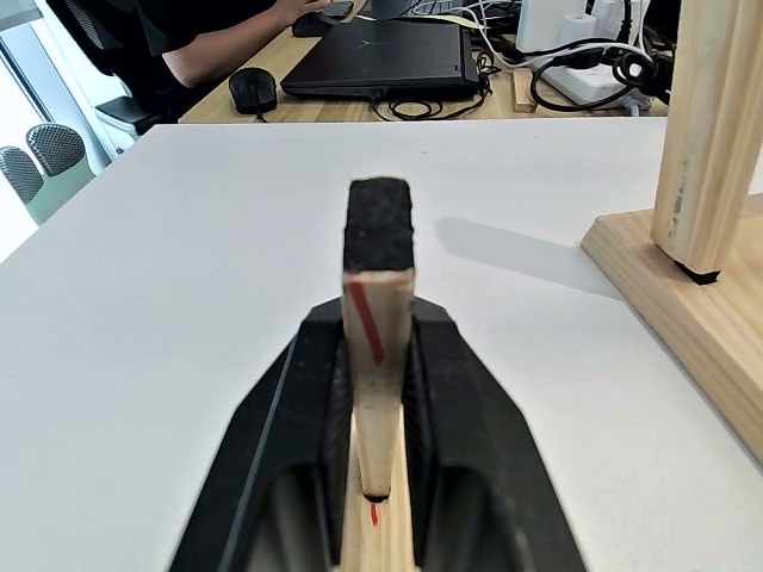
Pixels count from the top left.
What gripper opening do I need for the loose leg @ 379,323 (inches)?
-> 0.5 in.
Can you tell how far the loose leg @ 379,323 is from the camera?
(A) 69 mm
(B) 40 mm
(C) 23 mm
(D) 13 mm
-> A
